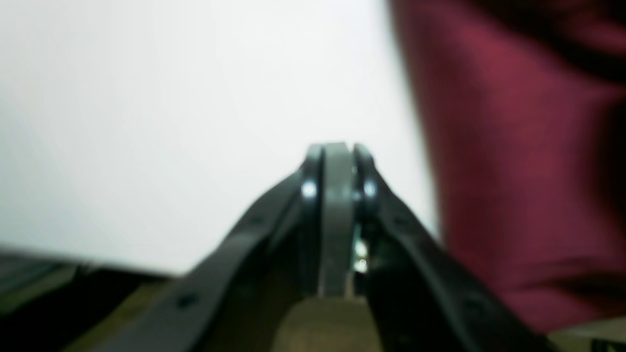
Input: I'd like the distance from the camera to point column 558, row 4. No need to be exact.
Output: about 13 centimetres
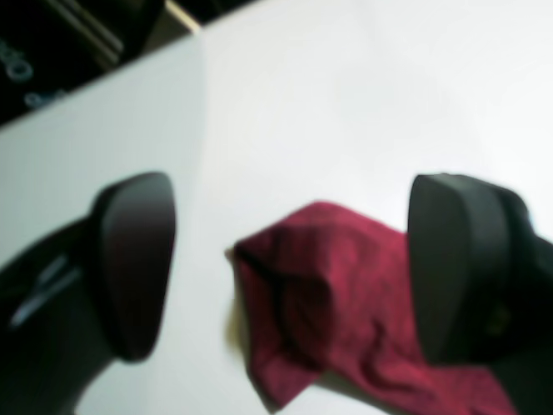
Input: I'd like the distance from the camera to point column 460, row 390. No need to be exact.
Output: about 22 centimetres
